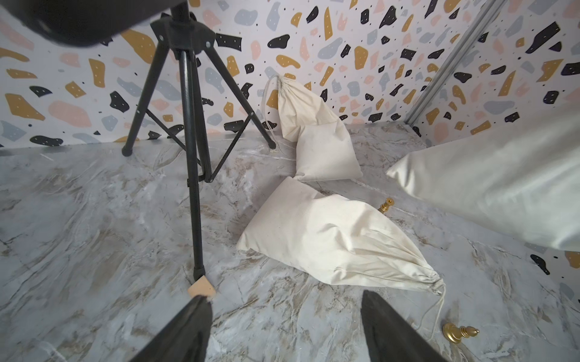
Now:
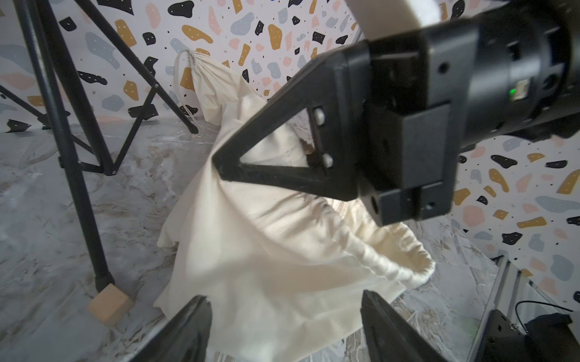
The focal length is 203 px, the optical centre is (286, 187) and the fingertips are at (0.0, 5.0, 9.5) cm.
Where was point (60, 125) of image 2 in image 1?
[191, 147]
